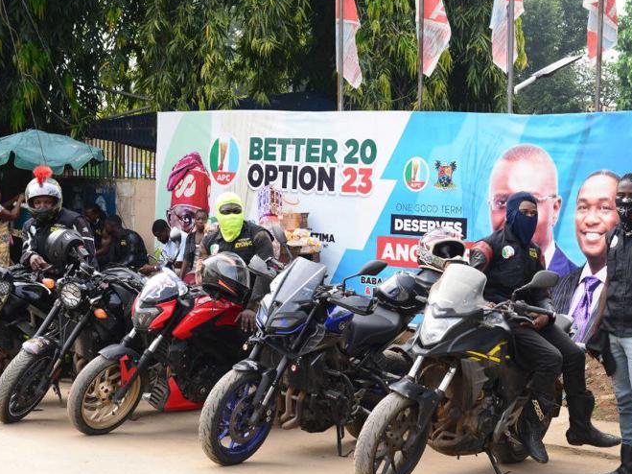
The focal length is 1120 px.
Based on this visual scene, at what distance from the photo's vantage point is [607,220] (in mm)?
9708

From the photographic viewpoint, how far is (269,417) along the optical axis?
6.85 meters

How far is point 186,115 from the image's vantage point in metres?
14.0

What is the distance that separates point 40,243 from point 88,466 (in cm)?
285

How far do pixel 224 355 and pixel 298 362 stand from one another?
4.34 feet

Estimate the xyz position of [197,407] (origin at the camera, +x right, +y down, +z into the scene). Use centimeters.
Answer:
(-91, 131, 876)

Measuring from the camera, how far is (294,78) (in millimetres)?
18567

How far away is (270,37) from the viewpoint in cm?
1566

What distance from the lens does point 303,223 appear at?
1243 cm

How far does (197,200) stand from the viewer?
13.6m

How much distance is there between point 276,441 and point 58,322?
72.6 inches

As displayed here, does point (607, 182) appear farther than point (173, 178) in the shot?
No

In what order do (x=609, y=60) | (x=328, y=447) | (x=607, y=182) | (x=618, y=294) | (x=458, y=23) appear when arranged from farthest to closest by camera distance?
(x=609, y=60) → (x=458, y=23) → (x=607, y=182) → (x=328, y=447) → (x=618, y=294)

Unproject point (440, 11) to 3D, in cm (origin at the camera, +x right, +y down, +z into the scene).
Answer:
(150, -272, 1340)

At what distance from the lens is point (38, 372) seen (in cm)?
801

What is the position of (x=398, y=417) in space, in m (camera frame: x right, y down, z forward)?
(0.45, 0.98, 6.09)

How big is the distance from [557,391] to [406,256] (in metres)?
4.58

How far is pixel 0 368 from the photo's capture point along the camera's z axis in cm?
928

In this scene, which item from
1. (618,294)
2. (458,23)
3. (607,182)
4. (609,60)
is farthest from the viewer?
(609,60)

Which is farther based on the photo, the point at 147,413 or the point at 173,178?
the point at 173,178

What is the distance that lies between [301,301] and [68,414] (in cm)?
209

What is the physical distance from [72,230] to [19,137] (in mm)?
7342

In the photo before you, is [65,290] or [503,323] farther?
[65,290]
